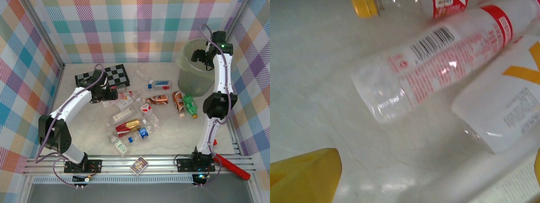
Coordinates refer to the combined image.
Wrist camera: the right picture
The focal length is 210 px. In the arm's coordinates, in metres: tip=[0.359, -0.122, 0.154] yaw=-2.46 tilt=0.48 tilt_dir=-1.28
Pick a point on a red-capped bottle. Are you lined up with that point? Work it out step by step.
Red-capped bottle: at (445, 54)
Where the gripper would land: (411, 111)
Error right in the picture: about 0.022 m
Error up in the picture: about 0.054 m
Picture right, in the arm's axes = (cos(yaw), sin(yaw)) = (cos(-2.46), sin(-2.46)) = (-0.777, -0.630)
Picture up, in the arm's axes = (-sin(yaw), cos(yaw)) = (0.630, -0.777)
Move = error right * picture right + error up * picture up = 0.022 * (-0.777, -0.630) + 0.054 * (0.630, -0.777) = (0.017, -0.056) m
New position = tip + move = (0.359, -0.122) + (0.017, -0.056) = (0.376, -0.178) m
Distance to move = sqrt(0.017^2 + (-0.056)^2) = 0.059 m
Lined up (within 0.02 m)? 0.059 >= 0.02, so no
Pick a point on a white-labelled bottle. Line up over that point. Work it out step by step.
White-labelled bottle: at (517, 92)
Where the gripper would land: (411, 111)
Error right in the picture: about 0.080 m
Error up in the picture: about 0.024 m
Picture right, in the arm's axes = (cos(yaw), sin(yaw)) = (cos(-2.46), sin(-2.46)) = (-0.777, -0.630)
Picture up, in the arm's axes = (-sin(yaw), cos(yaw)) = (0.630, -0.777)
Move = error right * picture right + error up * picture up = 0.080 * (-0.777, -0.630) + 0.024 * (0.630, -0.777) = (-0.047, -0.069) m
New position = tip + move = (0.359, -0.122) + (-0.047, -0.069) = (0.312, -0.191) m
Distance to move = sqrt((-0.047)^2 + (-0.069)^2) = 0.083 m
Lined up before moving (within 0.02 m)? 0.083 >= 0.02, so no
